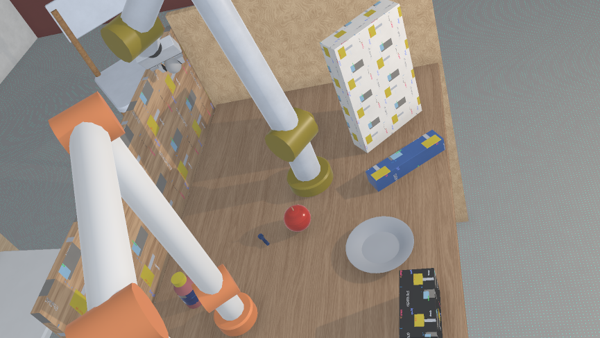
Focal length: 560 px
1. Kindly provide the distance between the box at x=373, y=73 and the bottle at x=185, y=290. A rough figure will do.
Roughly 0.6 m in a straight line.
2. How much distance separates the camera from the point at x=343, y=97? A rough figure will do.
Estimated at 1.3 m.
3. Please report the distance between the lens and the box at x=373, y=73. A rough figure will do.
The box at x=373, y=73 sits about 1.3 m away.
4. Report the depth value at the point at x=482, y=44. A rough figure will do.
The point at x=482, y=44 sits about 2.7 m away.
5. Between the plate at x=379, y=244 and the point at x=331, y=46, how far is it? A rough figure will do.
Around 0.4 m.
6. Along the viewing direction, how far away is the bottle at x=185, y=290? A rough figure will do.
It's roughly 1.2 m from the lens.
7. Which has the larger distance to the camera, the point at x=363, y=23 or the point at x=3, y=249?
The farther one is the point at x=3, y=249.
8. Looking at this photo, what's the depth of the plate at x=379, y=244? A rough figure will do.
Its depth is about 1.2 m.
